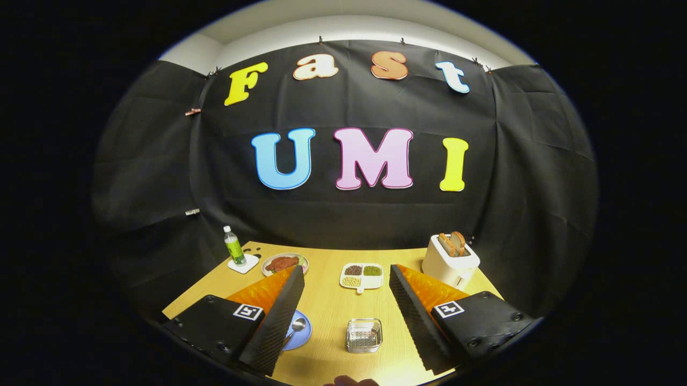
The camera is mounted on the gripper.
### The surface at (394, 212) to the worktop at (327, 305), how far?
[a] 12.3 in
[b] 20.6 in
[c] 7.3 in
b

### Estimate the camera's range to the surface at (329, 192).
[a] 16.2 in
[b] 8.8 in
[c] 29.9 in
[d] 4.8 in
c

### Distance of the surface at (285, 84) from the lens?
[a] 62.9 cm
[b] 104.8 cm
a

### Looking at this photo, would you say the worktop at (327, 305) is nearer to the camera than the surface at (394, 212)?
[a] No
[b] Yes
b

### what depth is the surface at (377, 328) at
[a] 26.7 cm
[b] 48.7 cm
a

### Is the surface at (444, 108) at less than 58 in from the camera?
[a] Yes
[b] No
a

